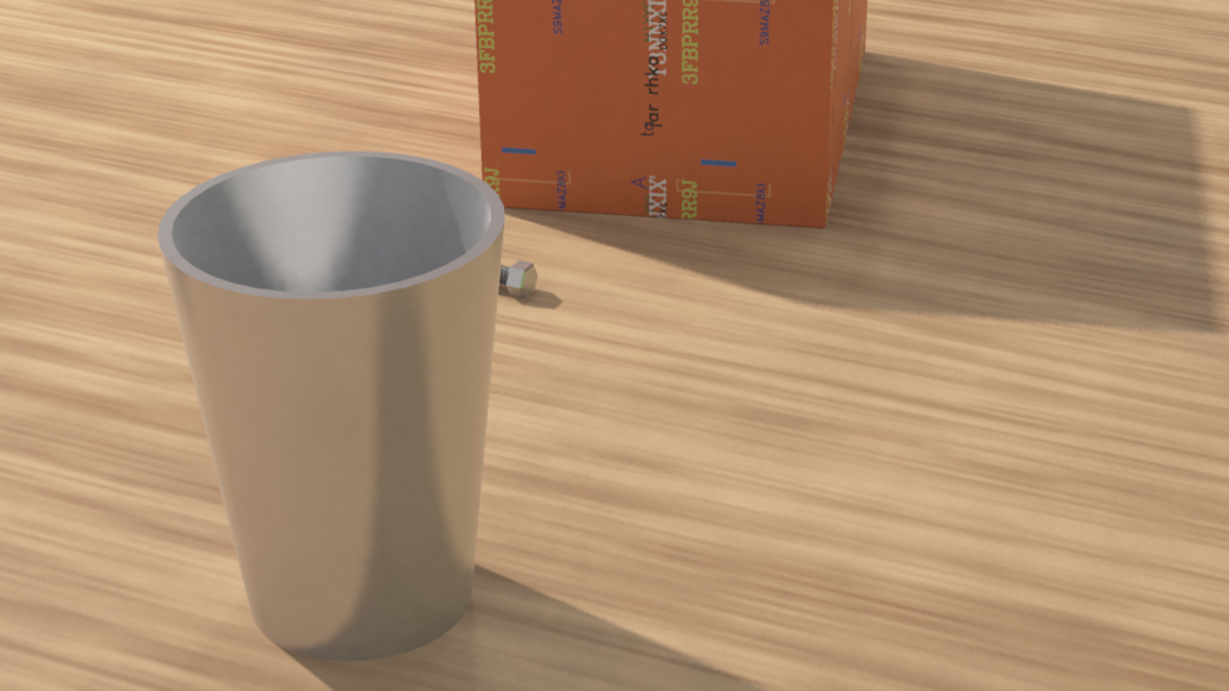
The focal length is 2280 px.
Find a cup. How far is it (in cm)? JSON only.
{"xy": [344, 386], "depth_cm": 47.4}
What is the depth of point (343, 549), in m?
0.499
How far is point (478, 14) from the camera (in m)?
0.700
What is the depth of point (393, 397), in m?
0.479
